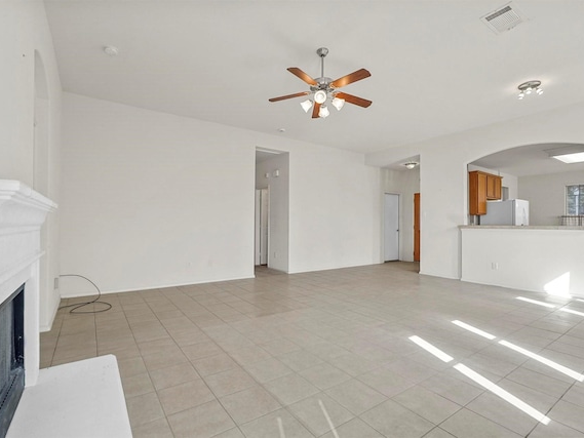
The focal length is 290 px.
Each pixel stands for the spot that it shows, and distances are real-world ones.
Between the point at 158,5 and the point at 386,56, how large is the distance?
2362 mm

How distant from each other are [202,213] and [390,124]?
3935mm

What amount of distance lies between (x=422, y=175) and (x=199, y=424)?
640cm

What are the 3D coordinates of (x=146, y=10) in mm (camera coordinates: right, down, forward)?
(-1303, -1863, 2604)

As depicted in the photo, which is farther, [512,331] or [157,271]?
[157,271]

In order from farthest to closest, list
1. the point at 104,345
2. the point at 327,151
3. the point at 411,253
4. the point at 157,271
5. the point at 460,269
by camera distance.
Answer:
the point at 411,253 > the point at 327,151 > the point at 460,269 > the point at 157,271 > the point at 104,345

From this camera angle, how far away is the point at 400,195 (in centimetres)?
906

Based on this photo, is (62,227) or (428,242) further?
(428,242)

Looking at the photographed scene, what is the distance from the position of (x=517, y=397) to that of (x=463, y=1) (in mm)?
3065

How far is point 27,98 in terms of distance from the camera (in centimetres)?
191

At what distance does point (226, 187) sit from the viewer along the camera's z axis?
563 cm

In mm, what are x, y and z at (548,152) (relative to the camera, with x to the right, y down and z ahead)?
(5972, -1556, 6832)

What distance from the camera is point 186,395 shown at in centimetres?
191

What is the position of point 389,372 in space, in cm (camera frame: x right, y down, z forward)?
(74, 116, 221)

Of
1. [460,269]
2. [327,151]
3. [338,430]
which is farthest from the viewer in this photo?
[327,151]

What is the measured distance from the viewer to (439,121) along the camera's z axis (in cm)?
540

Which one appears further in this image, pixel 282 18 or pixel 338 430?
pixel 282 18

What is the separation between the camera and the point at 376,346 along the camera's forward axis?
268 cm

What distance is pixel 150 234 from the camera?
484 centimetres

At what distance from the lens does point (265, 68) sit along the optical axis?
3.55m

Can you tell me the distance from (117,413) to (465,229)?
6165mm

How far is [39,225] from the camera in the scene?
1.78 meters

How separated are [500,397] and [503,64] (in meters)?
3.54
